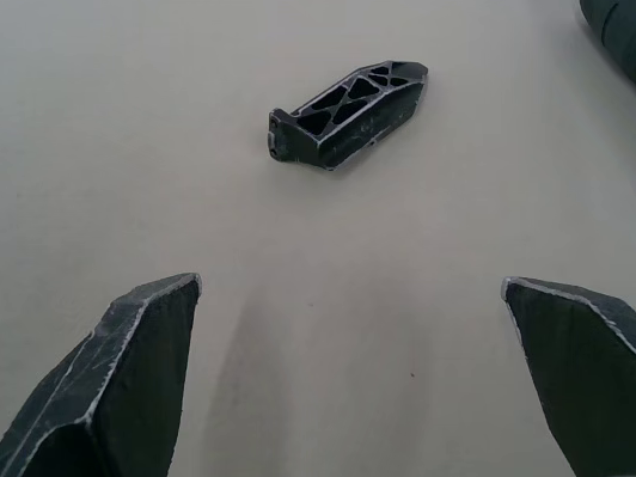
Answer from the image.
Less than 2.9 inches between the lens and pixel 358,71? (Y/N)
N
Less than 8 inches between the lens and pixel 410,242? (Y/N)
Y
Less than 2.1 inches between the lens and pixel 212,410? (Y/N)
N
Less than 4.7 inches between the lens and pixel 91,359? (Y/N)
Y
